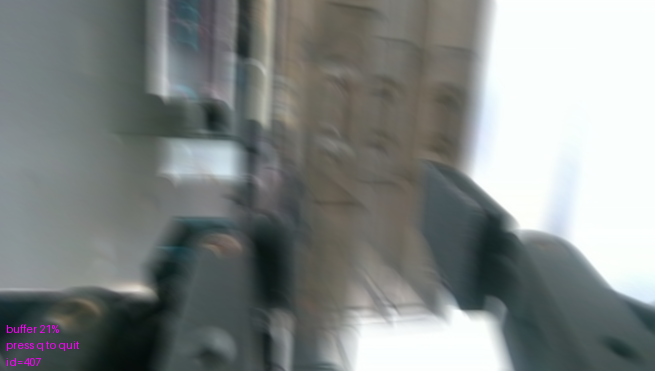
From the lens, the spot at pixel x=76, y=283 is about 261.6 centimeters away.
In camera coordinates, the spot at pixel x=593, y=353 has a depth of 4.8 centimeters.
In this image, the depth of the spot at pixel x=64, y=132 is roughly 252.0 centimeters.
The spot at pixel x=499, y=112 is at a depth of 15.9 centimeters.
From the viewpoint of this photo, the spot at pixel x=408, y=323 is 19.5 centimeters away.
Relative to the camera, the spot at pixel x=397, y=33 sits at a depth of 16.0 centimeters.
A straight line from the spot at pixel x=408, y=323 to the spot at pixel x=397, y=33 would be 15.8 centimeters long.
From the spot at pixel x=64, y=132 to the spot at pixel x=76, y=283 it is 118.1 centimeters.
